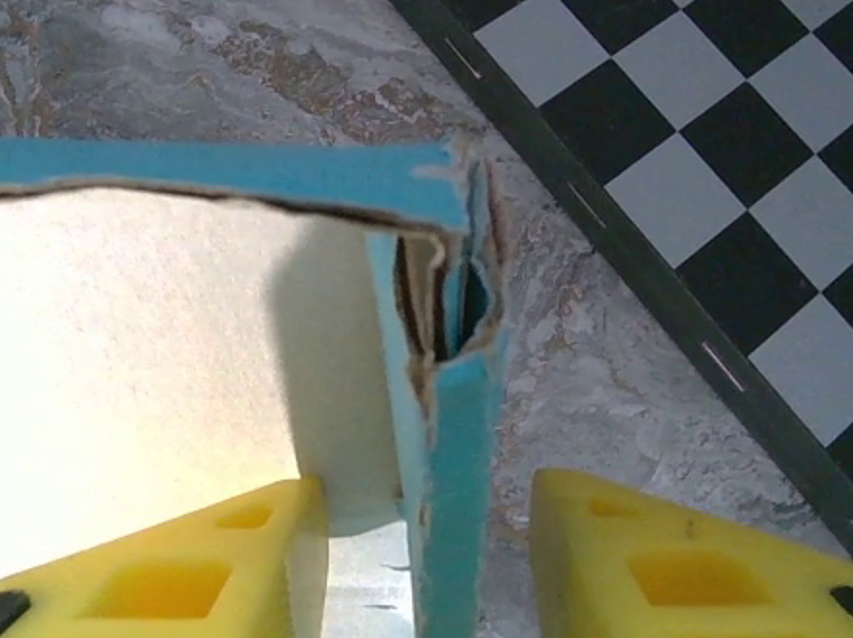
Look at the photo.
To be horizontally centred in the photo, the turquoise card paper box at <78, 341> would need to move right.
In this photo, the way the turquoise card paper box at <78, 341> must go, left or right, to reach the checkerboard at <792, 147> is right.
Along the camera's depth axis, the checkerboard at <792, 147> relative to the turquoise card paper box at <78, 341> is farther.
Looking at the image, the turquoise card paper box at <78, 341> is positioned relative to the checkerboard at <792, 147> in this vertical direction: down.
